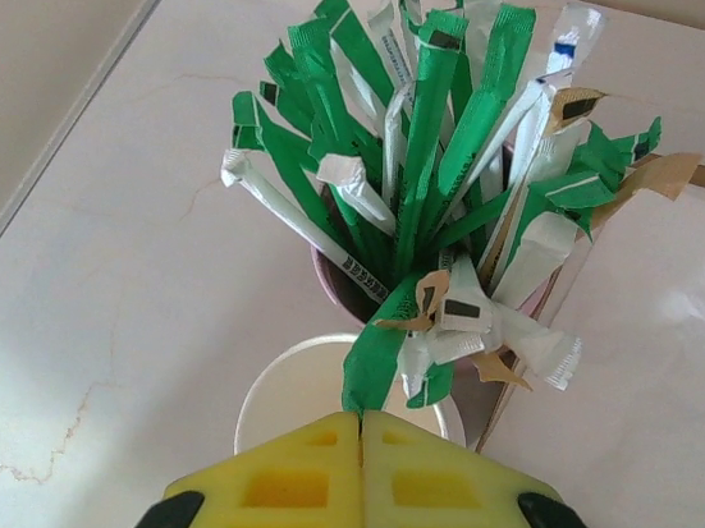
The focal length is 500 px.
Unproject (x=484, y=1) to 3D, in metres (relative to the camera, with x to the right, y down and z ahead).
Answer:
(0.045, -0.089, 0.169)

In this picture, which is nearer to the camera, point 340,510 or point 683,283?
point 340,510

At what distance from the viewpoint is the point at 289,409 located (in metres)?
0.21

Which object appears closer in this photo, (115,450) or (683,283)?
(683,283)

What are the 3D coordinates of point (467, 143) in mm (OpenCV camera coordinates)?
(40, -42, 175)

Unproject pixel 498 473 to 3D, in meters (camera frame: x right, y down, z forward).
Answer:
(0.020, 0.029, 0.069)

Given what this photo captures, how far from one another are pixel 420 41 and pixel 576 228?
78 mm

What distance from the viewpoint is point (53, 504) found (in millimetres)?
401

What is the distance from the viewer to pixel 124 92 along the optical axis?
50.4 cm

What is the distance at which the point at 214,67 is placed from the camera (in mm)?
479

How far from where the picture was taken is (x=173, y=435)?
38.8 cm

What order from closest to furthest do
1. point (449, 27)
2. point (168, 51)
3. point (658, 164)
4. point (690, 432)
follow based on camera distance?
point (658, 164)
point (449, 27)
point (690, 432)
point (168, 51)

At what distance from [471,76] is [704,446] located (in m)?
0.24

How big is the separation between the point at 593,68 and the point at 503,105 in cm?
27.0

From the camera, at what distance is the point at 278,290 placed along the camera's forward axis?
0.40 m

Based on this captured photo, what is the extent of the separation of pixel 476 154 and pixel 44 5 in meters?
0.54

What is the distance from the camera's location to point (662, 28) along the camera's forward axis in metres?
0.37

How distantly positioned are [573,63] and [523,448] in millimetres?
222

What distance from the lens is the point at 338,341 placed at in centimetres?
20.8

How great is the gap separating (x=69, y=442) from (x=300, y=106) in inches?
14.55

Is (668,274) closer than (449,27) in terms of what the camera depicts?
No

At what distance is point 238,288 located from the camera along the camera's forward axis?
407mm

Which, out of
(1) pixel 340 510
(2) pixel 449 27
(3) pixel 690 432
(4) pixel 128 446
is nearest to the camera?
(1) pixel 340 510
